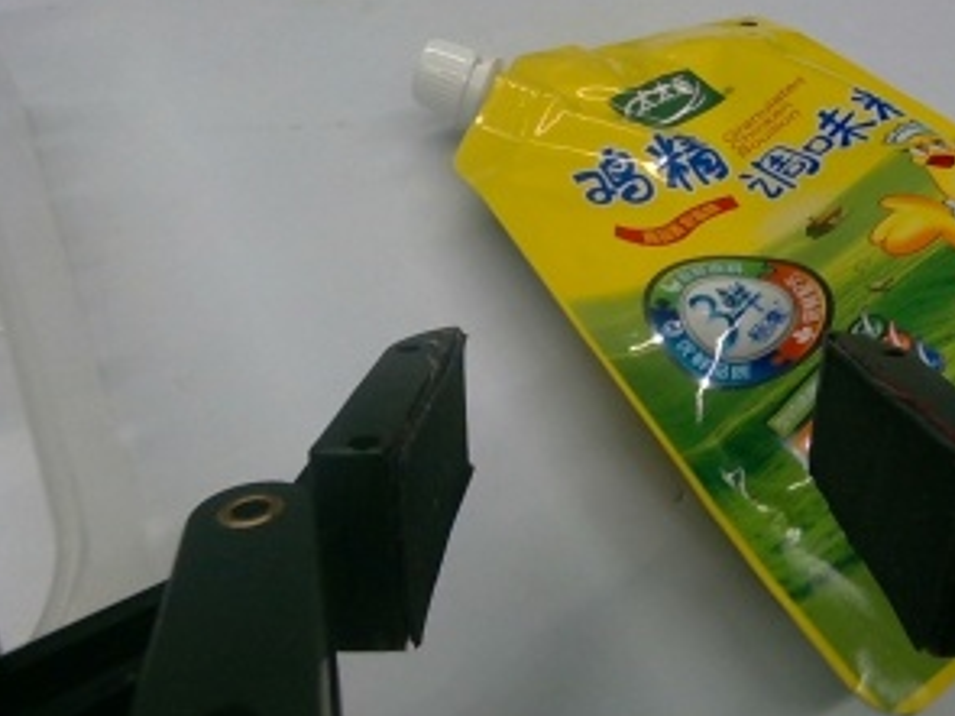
As the crow flies, the white cap at pixel (448, 79) to the pouch at pixel (791, 247) is 10.7 centimeters.
The white cap at pixel (448, 79) is approximately 2.1 centimeters in width.
Checking the white cap at pixel (448, 79) against the pouch at pixel (791, 247), the farther from the camera turns out to be the white cap.
